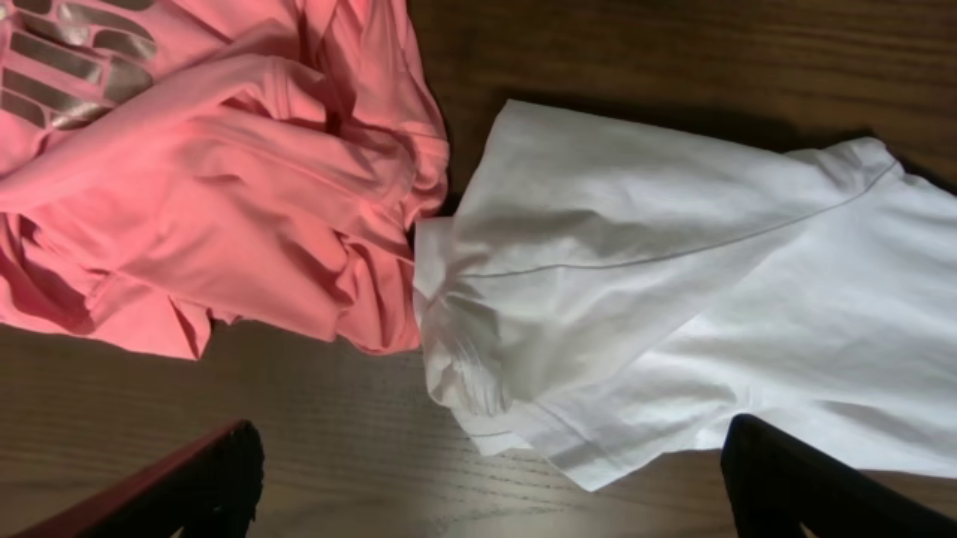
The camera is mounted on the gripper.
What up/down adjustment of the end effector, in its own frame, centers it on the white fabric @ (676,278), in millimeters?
30 millimeters down

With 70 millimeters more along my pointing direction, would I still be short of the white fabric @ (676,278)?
yes

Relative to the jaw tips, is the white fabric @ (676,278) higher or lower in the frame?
higher

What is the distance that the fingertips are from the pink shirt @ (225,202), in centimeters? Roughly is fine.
approx. 17 centimeters

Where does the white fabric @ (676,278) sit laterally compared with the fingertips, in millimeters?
90 millimeters to the right

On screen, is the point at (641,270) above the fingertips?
yes

